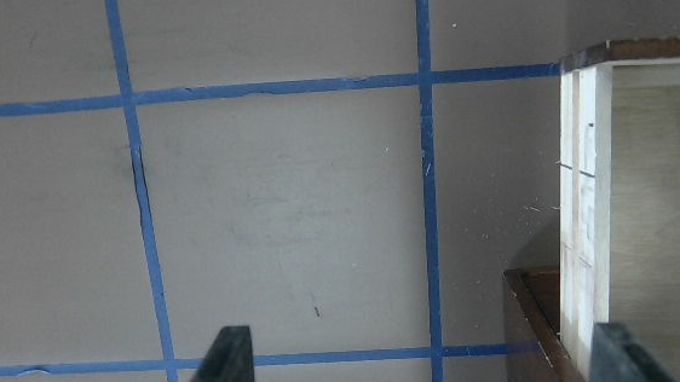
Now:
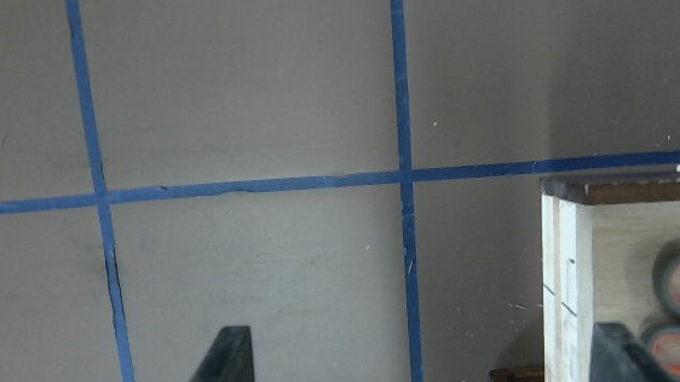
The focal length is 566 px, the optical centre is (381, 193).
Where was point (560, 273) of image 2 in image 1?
[579, 144]
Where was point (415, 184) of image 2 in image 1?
[434, 86]
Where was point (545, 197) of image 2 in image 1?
[564, 77]
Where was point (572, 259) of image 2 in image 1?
[591, 123]
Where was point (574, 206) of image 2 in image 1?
[594, 69]
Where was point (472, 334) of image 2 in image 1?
[487, 235]
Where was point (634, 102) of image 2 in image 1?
[652, 3]
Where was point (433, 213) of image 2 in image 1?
[451, 115]
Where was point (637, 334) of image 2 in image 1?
[650, 212]
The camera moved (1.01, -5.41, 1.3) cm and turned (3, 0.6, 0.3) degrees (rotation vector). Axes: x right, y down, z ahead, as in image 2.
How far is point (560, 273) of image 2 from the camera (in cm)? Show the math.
Match in image 1: (579, 144)
Lens distortion: small
Corrected for the turn = (579, 144) rotated by (-3, -0.6, -0.3) degrees = (572, 173)
Parallax in y = 173 - 273 = -100 px
Pixels from centre = 173 - 193 = -20 px
Depth = (focal length · move down - pixels from centre · move ahead) / parallax = (566 · (-5.41) - (-20) · 1.3) / (-100) = (-3062.06 - (-26)) / (-100) = -3036.06 / (-100) = 30.4 cm
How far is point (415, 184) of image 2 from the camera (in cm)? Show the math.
Match in image 1: (434, 86)
Lens distortion: small
Corrected for the turn = (434, 86) rotated by (-3, -0.6, -0.3) degrees = (427, 116)
Parallax in y = 116 - 184 = -68 px
Pixels from centre = 116 - 193 = -77 px
Depth = (focal length · move down - pixels from centre · move ahead) / parallax = (566 · (-5.41) - (-77) · 1.3) / (-68) = (-3062.06 - (-100.1)) / (-68) = -2961.96 / (-68) = 43.6 cm
